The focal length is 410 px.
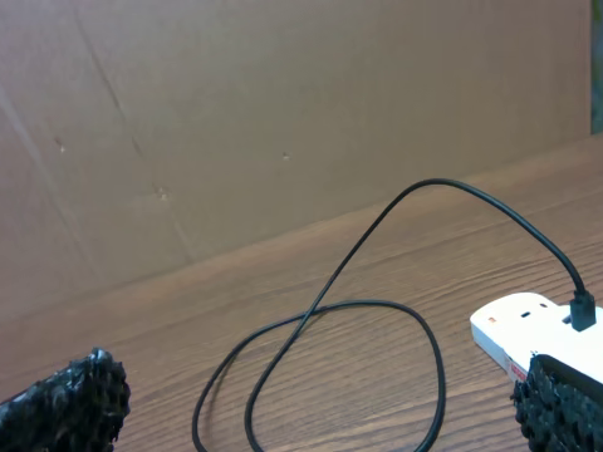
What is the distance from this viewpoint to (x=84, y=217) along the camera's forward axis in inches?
24.54

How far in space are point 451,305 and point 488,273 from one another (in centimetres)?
5.8

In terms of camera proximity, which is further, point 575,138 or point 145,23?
point 575,138

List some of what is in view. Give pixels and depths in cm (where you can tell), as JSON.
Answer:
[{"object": "strip", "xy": [555, 332]}, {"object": "brown cardboard wall", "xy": [246, 114], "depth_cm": 57.5}]

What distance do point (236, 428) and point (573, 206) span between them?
0.423 meters

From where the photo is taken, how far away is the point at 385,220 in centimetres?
56.5

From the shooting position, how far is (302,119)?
22.81 inches

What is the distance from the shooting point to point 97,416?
8.6cm

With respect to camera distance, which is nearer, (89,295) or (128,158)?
(128,158)

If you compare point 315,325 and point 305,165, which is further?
point 305,165

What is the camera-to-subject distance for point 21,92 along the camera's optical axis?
1.833 ft

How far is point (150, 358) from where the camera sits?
0.458m

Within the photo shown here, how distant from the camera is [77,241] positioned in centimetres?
63.6

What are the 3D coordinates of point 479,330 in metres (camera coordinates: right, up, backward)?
(0.138, -0.081, -0.306)

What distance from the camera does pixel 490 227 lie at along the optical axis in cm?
46.1

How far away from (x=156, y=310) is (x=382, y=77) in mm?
441

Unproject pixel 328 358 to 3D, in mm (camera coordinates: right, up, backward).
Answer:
(25, -119, -365)

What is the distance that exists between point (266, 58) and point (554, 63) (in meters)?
0.409
